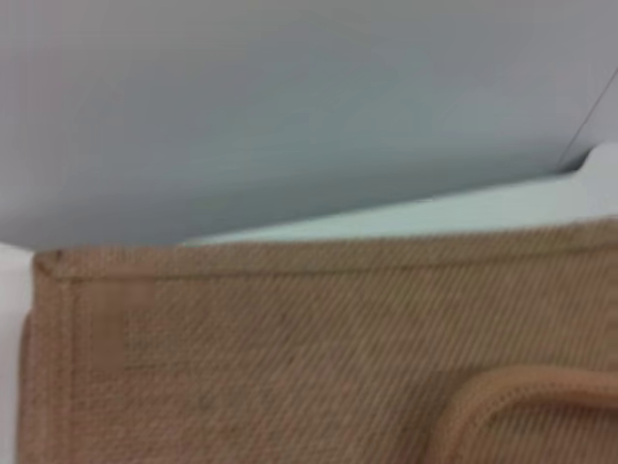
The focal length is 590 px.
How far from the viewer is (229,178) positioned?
0.28 meters

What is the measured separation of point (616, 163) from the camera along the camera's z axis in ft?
1.24

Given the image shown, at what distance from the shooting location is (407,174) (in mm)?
323

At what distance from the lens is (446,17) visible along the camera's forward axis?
252 millimetres

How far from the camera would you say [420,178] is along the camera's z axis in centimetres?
32.9

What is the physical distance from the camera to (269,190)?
0.29 meters

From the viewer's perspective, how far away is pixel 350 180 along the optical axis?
0.31 m

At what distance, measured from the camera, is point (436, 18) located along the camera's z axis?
0.25 meters
